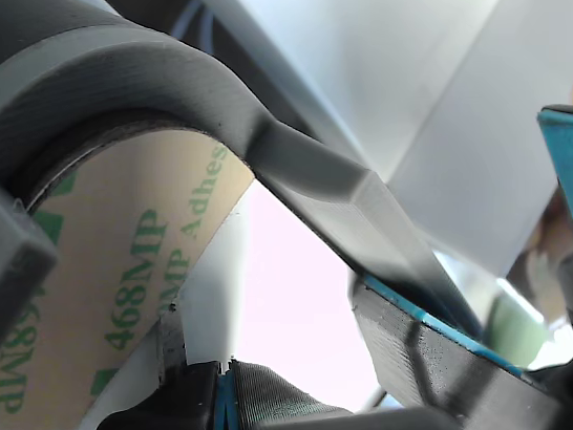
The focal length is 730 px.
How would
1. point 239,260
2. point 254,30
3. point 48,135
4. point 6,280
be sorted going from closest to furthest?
point 6,280, point 48,135, point 239,260, point 254,30

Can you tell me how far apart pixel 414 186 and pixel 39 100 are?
10.33 inches

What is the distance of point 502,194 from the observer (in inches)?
12.23

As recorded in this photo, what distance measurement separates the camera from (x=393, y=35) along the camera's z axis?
0.295 metres

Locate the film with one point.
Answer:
(102, 294)

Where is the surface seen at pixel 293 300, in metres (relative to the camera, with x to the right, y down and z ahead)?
(0.001, 0.016, 0.139)

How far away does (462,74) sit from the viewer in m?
0.340

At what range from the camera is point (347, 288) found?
0.496 ft

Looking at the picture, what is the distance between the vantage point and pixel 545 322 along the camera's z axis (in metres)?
0.376

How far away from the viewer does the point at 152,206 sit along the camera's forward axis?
10.0cm

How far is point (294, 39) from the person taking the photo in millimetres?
258

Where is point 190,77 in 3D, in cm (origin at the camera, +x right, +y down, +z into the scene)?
(-1.4, -2.0, 10.3)

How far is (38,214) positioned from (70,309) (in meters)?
0.018

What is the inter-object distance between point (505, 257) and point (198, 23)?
161 millimetres

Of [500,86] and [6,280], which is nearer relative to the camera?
[6,280]

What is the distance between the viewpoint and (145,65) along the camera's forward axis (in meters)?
0.096

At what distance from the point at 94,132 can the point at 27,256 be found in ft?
0.088

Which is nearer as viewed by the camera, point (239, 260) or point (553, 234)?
point (239, 260)
